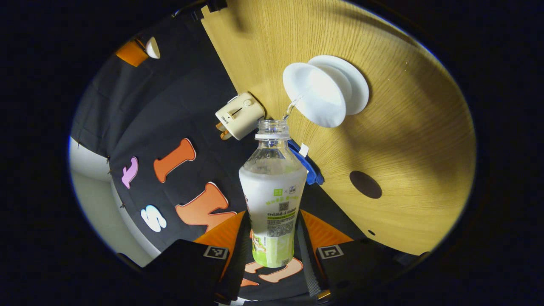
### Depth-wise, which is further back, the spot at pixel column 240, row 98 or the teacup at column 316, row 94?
the spot at pixel column 240, row 98

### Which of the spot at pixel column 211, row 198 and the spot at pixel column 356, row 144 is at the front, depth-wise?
the spot at pixel column 356, row 144

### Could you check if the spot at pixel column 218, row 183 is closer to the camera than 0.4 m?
no

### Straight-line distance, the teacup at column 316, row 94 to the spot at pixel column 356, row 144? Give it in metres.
0.132 m

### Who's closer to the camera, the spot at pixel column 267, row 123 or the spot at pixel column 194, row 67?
the spot at pixel column 267, row 123

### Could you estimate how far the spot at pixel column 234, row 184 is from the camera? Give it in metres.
0.559 m

